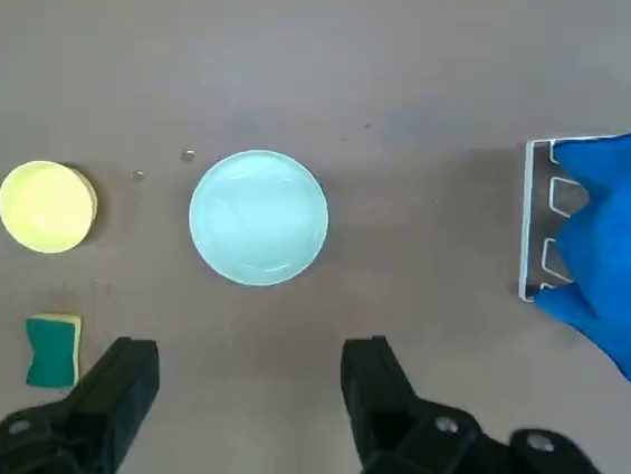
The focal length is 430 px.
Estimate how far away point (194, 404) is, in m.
0.649
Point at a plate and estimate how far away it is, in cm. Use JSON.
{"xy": [258, 217], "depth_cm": 59.1}
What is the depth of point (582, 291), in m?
0.486
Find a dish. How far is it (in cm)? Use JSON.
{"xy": [48, 206], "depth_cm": 58.3}
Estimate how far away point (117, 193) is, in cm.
58.7
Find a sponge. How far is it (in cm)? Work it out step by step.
Position in the image: (55, 349)
Edge pixels: (31, 351), (79, 351)
Apparent span = 79 − 31 = 48 px
True span ≈ 6.7 cm
Depth = focal length × true span ÷ apparent span = 430 × 6.7 ÷ 48 = 60.0 cm
